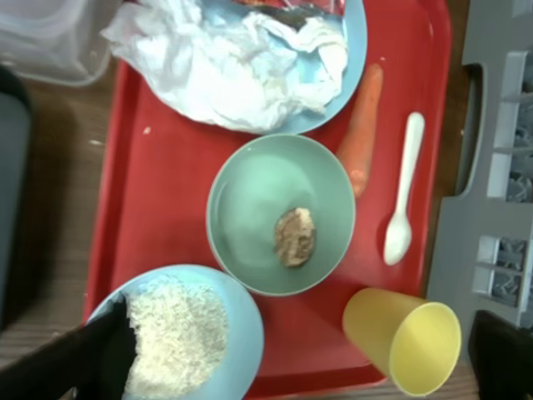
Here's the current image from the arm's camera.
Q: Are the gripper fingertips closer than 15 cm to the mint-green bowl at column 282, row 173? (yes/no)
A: No
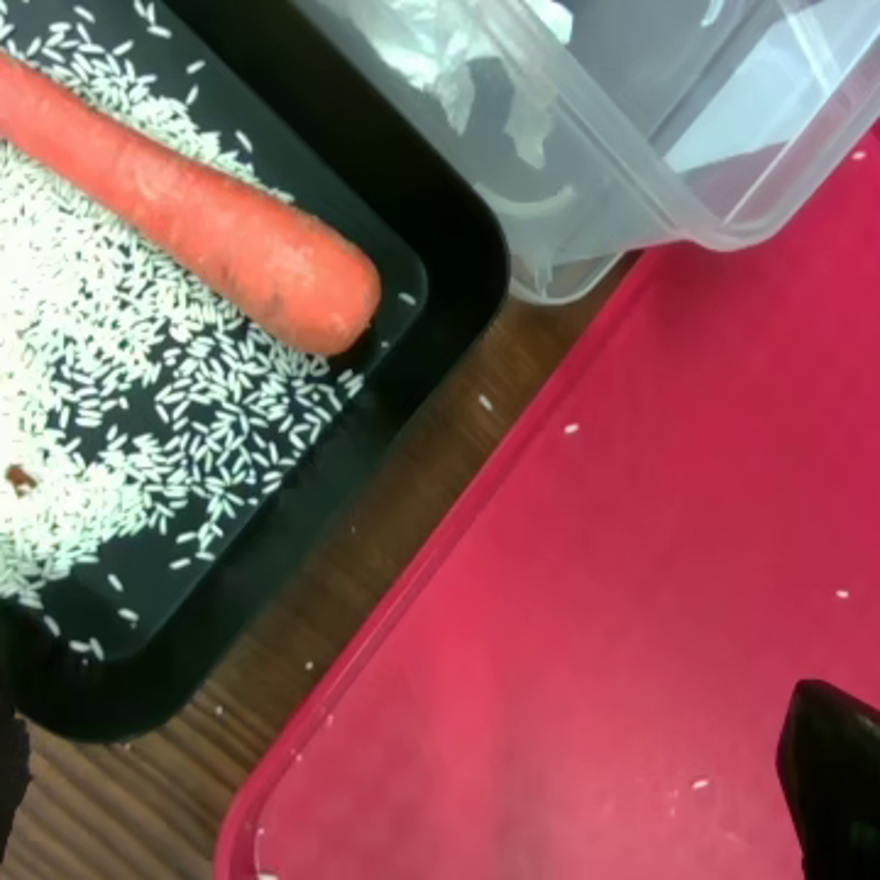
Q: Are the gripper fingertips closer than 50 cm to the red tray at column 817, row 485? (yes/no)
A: Yes
